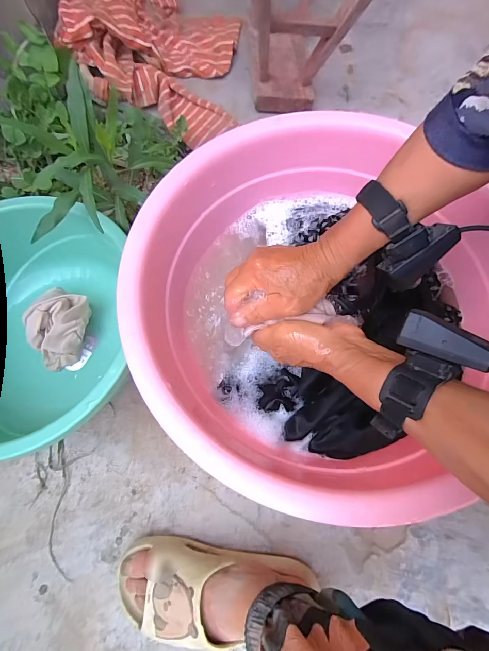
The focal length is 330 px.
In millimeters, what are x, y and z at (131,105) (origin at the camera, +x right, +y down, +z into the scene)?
(-225, -438, 660)

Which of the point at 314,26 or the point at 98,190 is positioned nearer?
the point at 98,190

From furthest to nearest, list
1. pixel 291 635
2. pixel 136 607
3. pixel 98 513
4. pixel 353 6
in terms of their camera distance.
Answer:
pixel 353 6 → pixel 98 513 → pixel 136 607 → pixel 291 635

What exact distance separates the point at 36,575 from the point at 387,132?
0.761 meters

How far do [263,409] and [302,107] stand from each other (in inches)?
24.17

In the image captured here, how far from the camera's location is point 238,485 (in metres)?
0.298

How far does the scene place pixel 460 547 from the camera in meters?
0.447

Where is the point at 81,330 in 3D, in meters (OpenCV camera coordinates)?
(-0.248, 0.007, 0.506)

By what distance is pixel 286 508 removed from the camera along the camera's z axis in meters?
0.293

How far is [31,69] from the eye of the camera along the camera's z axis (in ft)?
1.964

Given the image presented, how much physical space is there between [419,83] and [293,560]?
963 millimetres

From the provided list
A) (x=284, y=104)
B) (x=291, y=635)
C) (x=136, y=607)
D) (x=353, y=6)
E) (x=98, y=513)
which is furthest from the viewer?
(x=284, y=104)

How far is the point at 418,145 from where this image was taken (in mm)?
275

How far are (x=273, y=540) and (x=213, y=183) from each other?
0.490 m

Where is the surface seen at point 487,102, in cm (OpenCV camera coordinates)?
(16.8, -15.5, 23.0)

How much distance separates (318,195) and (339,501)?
17.17 inches

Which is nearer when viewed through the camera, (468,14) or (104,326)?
(104,326)

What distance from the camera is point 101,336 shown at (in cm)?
54.6

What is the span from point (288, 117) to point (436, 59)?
1.937 feet

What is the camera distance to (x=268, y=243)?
1.700 ft

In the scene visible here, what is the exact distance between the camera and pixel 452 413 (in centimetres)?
25.0

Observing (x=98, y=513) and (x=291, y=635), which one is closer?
(x=291, y=635)

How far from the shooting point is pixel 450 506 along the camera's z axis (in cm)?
29.1
